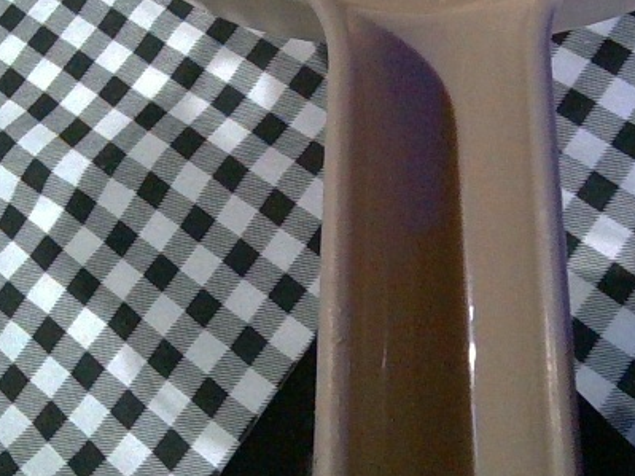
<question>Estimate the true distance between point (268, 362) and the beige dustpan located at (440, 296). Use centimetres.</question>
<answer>Somewhere around 12.3 centimetres.</answer>
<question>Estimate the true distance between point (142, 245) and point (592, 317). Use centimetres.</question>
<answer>Somewhere around 14.8 centimetres.</answer>
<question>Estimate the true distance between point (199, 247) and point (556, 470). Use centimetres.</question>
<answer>Somewhere around 16.3 centimetres.</answer>
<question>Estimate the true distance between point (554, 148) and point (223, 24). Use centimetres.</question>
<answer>Somewhere around 17.9 centimetres.</answer>
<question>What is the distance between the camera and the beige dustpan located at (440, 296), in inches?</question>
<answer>About 3.5 inches from the camera.</answer>
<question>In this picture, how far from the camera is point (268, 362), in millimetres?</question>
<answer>Around 203 millimetres.</answer>
